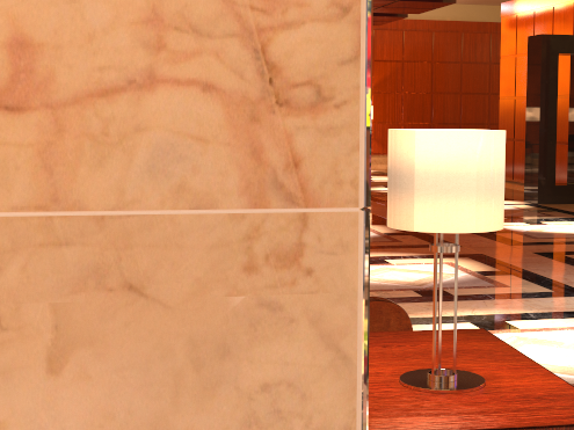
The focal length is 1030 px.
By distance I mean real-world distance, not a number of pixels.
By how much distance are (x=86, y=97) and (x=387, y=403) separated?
5.73 feet

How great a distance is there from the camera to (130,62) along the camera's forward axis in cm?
123

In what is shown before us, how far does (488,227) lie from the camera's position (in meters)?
2.80

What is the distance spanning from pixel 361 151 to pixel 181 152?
0.22 m

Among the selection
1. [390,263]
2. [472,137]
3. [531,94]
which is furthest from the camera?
[531,94]

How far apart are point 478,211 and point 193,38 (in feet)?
5.51

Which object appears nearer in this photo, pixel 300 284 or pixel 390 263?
pixel 300 284

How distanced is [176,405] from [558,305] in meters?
6.11

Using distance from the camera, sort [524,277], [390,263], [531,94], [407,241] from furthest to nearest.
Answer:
[531,94] > [407,241] > [390,263] > [524,277]

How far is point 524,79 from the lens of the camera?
62.1 ft

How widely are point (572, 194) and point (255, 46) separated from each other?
47.4ft

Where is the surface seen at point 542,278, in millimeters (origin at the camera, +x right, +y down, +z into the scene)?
(2056, 515, 8175)

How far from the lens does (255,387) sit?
129 centimetres

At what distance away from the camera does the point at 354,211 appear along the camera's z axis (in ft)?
4.25

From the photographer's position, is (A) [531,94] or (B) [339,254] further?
(A) [531,94]

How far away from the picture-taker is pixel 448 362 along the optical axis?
127 inches

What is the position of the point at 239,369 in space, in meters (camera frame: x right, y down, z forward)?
(-0.06, 0.19, 1.29)

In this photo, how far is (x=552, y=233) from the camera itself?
11297 mm

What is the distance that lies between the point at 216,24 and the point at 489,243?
9.39m

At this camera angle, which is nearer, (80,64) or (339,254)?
(80,64)

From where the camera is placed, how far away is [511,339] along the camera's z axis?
235 inches

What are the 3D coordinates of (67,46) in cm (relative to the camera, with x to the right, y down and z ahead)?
(-25, -20, 121)

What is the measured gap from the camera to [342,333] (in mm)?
1307
